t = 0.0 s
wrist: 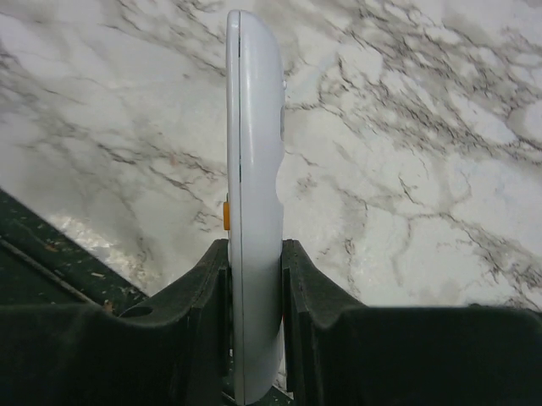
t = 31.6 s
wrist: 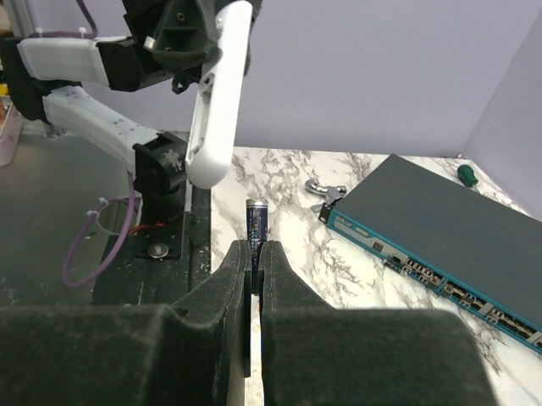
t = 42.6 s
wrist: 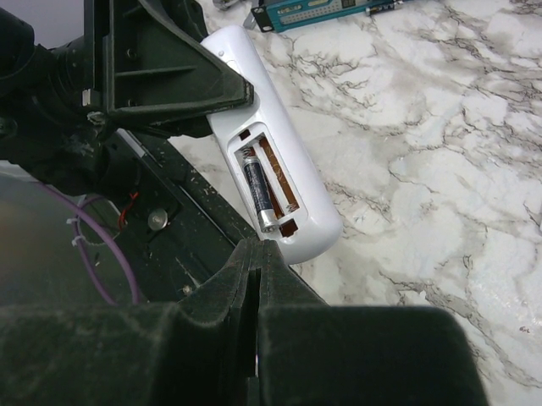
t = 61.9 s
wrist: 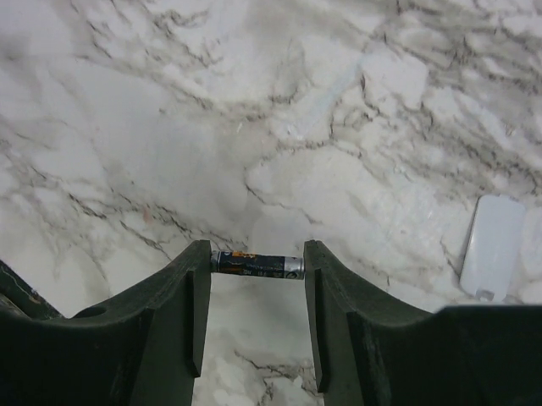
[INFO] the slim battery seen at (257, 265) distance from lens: 141 millimeters.
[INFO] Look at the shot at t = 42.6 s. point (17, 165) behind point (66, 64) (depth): 112 millimeters.
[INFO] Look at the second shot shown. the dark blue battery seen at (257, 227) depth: 143 millimeters.
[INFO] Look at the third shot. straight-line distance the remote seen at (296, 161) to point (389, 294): 215 millimeters.
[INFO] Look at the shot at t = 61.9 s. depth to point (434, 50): 200 millimeters.
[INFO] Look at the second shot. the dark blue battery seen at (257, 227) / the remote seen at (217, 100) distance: 112 millimeters.
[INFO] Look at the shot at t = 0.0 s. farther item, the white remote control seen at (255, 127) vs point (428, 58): Point (428, 58).
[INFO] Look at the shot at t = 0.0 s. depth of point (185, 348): 62 millimeters.
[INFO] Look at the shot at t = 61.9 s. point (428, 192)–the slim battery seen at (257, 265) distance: 123 millimeters.
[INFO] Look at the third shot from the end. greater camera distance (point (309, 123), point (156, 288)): Point (309, 123).
